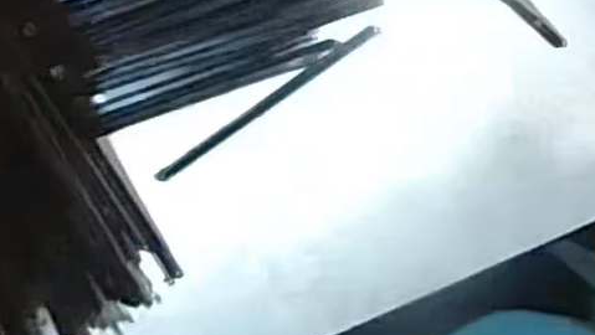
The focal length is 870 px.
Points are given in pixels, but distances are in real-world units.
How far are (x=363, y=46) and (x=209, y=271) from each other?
0.343 ft

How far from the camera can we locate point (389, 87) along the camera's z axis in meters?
0.337

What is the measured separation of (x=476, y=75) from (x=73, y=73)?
15.3 centimetres

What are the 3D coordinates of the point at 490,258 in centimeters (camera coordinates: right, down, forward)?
(7.5, 3.6, 33.8)

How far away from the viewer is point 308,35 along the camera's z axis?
33.3 centimetres

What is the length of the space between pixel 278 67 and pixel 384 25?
44 millimetres

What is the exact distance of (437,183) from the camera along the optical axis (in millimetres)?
339

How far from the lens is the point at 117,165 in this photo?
0.333m

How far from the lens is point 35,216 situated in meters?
0.330

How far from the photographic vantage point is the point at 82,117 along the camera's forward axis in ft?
1.090

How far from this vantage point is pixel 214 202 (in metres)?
0.339

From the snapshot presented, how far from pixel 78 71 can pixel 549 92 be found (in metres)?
0.180

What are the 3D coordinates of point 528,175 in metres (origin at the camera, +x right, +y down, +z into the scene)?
(0.090, 0.003, 0.335)

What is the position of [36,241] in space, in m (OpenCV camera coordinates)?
(-0.095, 0.027, 0.330)

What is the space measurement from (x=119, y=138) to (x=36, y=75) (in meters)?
0.038

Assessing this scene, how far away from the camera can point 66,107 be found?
0.330m

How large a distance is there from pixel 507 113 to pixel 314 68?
0.253ft

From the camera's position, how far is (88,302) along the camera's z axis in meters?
0.334
